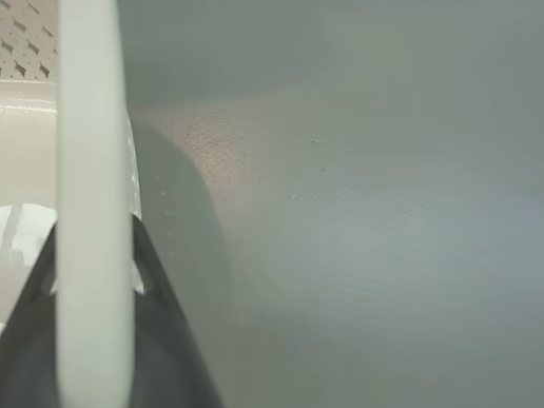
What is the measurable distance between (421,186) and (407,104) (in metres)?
0.044

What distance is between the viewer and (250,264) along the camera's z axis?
0.951 ft

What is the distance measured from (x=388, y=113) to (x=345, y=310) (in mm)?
107

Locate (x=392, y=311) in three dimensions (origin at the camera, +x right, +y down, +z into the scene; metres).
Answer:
(0.058, 0.055, 0.288)

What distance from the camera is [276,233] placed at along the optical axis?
294 mm

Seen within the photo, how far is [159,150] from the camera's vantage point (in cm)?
29.8

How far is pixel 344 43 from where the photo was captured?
0.310m

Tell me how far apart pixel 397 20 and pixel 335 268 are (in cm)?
13.9

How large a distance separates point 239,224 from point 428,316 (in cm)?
10.4

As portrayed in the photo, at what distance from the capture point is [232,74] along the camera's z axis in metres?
0.308

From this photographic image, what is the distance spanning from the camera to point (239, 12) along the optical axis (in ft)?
1.030

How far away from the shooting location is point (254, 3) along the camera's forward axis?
1.033 ft

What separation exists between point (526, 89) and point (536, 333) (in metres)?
0.121

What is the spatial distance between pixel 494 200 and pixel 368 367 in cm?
10.4

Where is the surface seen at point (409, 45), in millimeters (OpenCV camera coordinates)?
(70, -84, 309)

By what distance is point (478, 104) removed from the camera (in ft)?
0.996

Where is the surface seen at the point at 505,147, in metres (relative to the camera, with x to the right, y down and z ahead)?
(0.112, -0.028, 0.300)

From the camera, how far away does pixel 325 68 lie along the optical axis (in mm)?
309
